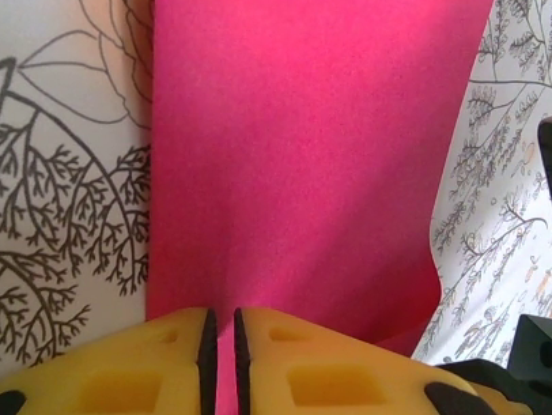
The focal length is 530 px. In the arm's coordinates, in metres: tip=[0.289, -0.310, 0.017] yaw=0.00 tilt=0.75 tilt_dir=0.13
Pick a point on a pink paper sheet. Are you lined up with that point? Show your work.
Pink paper sheet: at (313, 70)
Going straight down, the gripper lands at: (217, 324)
Error right in the image ≈ 0.020 m
Error up in the image ≈ 0.044 m
Image right, in the arm's axes = (cos(yaw), sin(yaw)) = (cos(0.00), sin(0.00)) = (1.000, 0.000)
Image up, in the arm's axes = (-sin(yaw), cos(yaw)) = (0.000, 1.000)
Move = error right × image right + error up × image up = 0.020 × (1.000, 0.000) + 0.044 × (0.000, 1.000) = (0.020, 0.044) m
New position = tip + move = (0.289, -0.310) + (0.020, 0.044) = (0.309, -0.266) m
Distance to move = √(0.020² + 0.044²) = 0.048 m
Lined up (within 0.02 m)? 0.048 ≥ 0.02, so no
